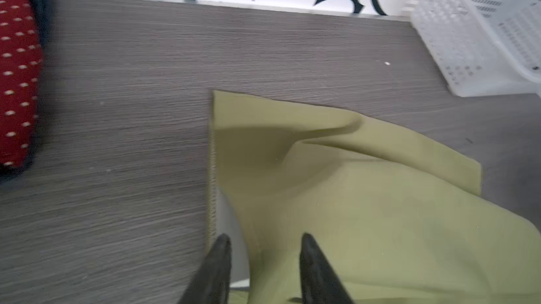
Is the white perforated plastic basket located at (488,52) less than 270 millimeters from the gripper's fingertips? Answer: No.
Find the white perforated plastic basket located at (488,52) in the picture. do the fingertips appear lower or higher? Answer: Lower.
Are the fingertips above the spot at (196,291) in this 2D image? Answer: Yes.
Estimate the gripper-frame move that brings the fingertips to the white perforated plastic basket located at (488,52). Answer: 347 millimeters to the right, 28 millimeters up and 278 millimeters forward.
